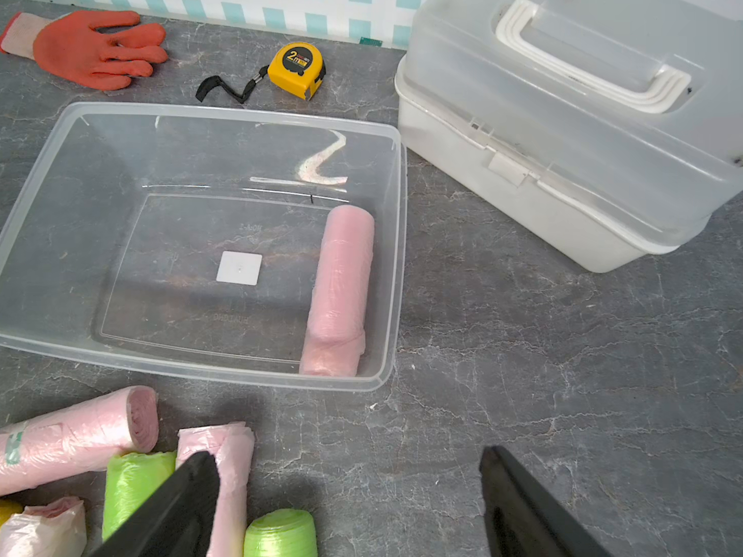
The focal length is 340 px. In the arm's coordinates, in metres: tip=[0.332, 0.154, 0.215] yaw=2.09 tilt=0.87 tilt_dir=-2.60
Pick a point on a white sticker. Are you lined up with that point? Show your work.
White sticker: at (239, 268)
Spot straight below the gripper: (353, 453)
Offset right in the picture: about -0.113 m
Offset up in the picture: about 0.155 m
Picture right, in the arm's axes = (cos(yaw), sin(yaw)) = (cos(2.09), sin(2.09)) = (-0.496, 0.868)
Picture up, in the arm's axes = (-sin(yaw), cos(yaw)) = (-0.868, -0.496)
Move = offset right * picture right + offset up * picture up = -0.113 * (-0.496, 0.868) + 0.155 * (-0.868, -0.496) = (-0.078, -0.175) m
Goal = tip + move = (0.332, 0.154) + (-0.078, -0.175) = (0.254, -0.021) m
Distance to move = sqrt((-0.078)^2 + (-0.175)^2) = 0.192 m
Lined up (within 0.02 m)? 0.192 >= 0.02, so no
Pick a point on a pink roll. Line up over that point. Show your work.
Pink roll: at (55, 446)
Spot straight below the gripper: (353, 453)
Offset right in the picture: about -0.216 m
Offset up in the picture: about 0.003 m
Picture right, in the arm's axes = (cos(yaw), sin(yaw)) = (cos(2.09), sin(2.09)) = (-0.496, 0.868)
Picture up, in the arm's axes = (-sin(yaw), cos(yaw)) = (-0.868, -0.496)
Move = offset right * picture right + offset up * picture up = -0.216 * (-0.496, 0.868) + 0.003 * (-0.868, -0.496) = (0.105, -0.189) m
Goal = tip + move = (0.332, 0.154) + (0.105, -0.189) = (0.437, -0.035) m
Distance to move = sqrt(0.105^2 + (-0.189)^2) = 0.216 m
Lined up before moving (within 0.02 m)? 0.216 >= 0.02, so no
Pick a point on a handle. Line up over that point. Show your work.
Handle: at (653, 100)
Spot straight below the gripper: (353, 453)
Offset right in the picture: about 0.209 m
Offset up in the picture: about 0.212 m
Picture right, in the arm's axes = (cos(yaw), sin(yaw)) = (cos(2.09), sin(2.09)) = (-0.496, 0.868)
Picture up, in the arm's axes = (-sin(yaw), cos(yaw)) = (-0.868, -0.496)
Move = offset right * picture right + offset up * picture up = 0.209 * (-0.496, 0.868) + 0.212 * (-0.868, -0.496) = (-0.288, 0.076) m
Goal = tip + move = (0.332, 0.154) + (-0.288, 0.076) = (0.044, 0.230) m
Distance to move = sqrt((-0.288)^2 + 0.076^2) = 0.298 m
Lined up before moving (within 0.02 m)? 0.298 >= 0.02, so no
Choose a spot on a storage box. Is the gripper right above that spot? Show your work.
Storage box: at (161, 192)
Spot straight below the gripper: (353, 453)
Offset right in the picture: about -0.211 m
Offset up in the picture: about 0.242 m
Picture right, in the arm's axes = (cos(yaw), sin(yaw)) = (cos(2.09), sin(2.09)) = (-0.496, 0.868)
Picture up, in the arm's axes = (-sin(yaw), cos(yaw)) = (-0.868, -0.496)
Move = offset right * picture right + offset up * picture up = -0.211 * (-0.496, 0.868) + 0.242 * (-0.868, -0.496) = (-0.105, -0.303) m
Goal = tip + move = (0.332, 0.154) + (-0.105, -0.303) = (0.227, -0.149) m
Distance to move = sqrt((-0.105)^2 + (-0.303)^2) = 0.321 m
Lined up (within 0.02 m)? 0.321 >= 0.02, so no
